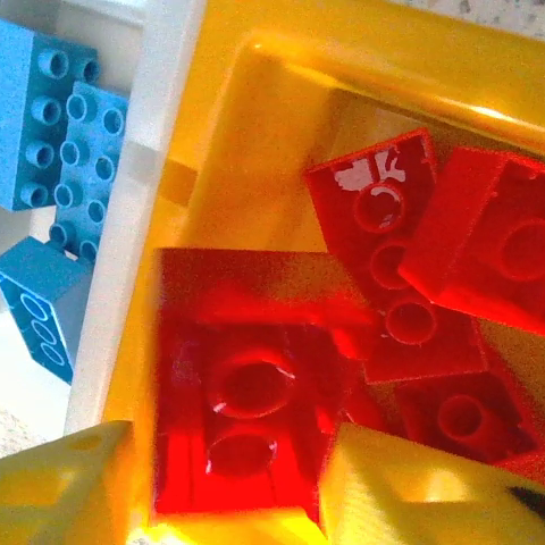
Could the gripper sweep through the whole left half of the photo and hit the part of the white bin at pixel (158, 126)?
Yes.
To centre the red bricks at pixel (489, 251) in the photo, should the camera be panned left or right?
Right.
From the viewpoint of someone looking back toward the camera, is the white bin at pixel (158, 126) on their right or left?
Right.
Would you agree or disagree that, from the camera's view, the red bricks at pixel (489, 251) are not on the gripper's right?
Disagree.
